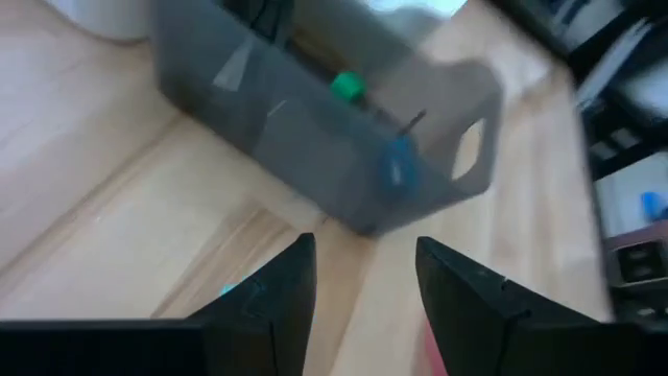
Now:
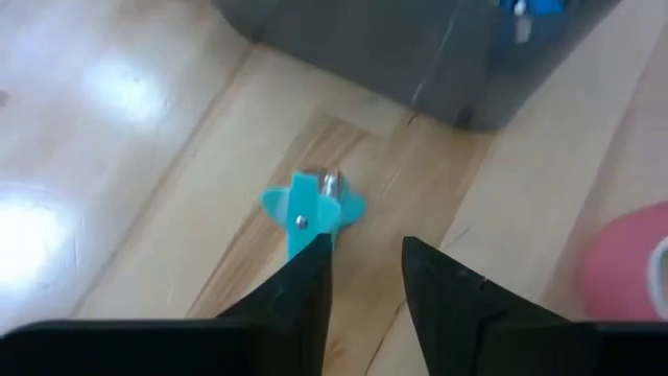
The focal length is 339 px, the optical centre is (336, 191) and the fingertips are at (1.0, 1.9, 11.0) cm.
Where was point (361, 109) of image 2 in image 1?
[285, 203]
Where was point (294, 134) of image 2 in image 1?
[223, 215]
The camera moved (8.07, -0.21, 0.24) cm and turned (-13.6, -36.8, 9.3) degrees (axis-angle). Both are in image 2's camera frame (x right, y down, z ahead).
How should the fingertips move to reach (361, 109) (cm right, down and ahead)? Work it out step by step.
Match in image 1: (285, 203)
Lens distortion: small
Without the rotation = (285, 203) rotated by (13.6, 36.8, -9.3) degrees = (515, 104)
Shift in x = 515 - 361 = 154 px
Pixels from centre = 515 - 336 = 179 px
Depth = (focal length · move right - pixels from centre · move ahead) / shift = (339 · 8.07 - 179 · 0.24) / 154 = (2735.73 - 42.96) / 154 = 2692.77 / 154 = 17.5 cm
Right of the camera = (x - centre x) · depth / focal length = (361 - 336) · 17.5 / 339 = 1.3 cm
Down from the camera = (y - centre y) · depth / focal length = (109 - 191) · 17.5 / 339 = -4.2 cm
Offset = (right, down, depth) - fingertips = (1.3, -4.2, 17.5) - (1.0, 1.9, 11.0) = (0.3, -6.1, 6.5) cm
Between the fingers? no
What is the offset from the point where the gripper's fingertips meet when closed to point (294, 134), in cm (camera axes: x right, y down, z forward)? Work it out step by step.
Match in image 1: (223, 215)
Lens distortion: small
Without the rotation = (223, 215) rotated by (13.6, 36.8, -9.3) degrees = (447, 131)
Shift in x = 447 - 294 = 153 px
Pixels from centre = 447 - 336 = 111 px
Depth = (focal length · move right - pixels from centre · move ahead) / shift = (339 · 8.07 - 111 · 0.24) / 153 = (2735.73 - 26.64) / 153 = 2709.09 / 153 = 17.7 cm
Right of the camera = (x - centre x) · depth / focal length = (294 - 336) · 17.7 / 339 = -2.2 cm
Down from the camera = (y - centre y) · depth / focal length = (134 - 191) · 17.7 / 339 = -3.0 cm
Offset = (right, down, depth) - fingertips = (-2.2, -3.0, 17.7) - (1.0, 1.9, 11.0) = (-3.2, -4.9, 6.7) cm
Between the fingers? no
